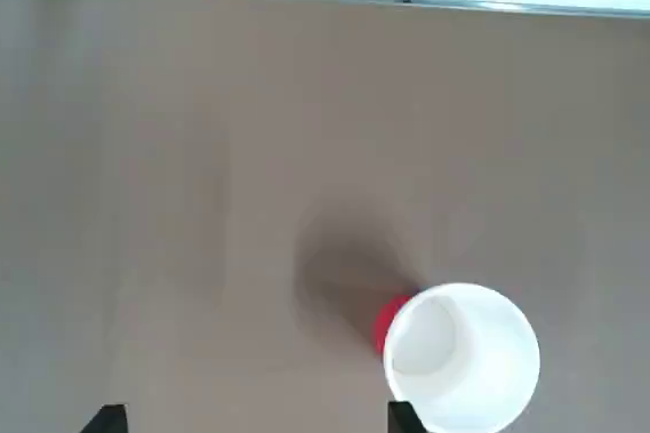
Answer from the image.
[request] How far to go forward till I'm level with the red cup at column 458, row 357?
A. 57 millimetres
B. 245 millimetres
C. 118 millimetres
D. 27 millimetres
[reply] C.
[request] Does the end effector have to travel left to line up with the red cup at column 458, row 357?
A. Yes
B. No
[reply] B.
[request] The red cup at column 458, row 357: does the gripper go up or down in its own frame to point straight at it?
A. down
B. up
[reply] A.
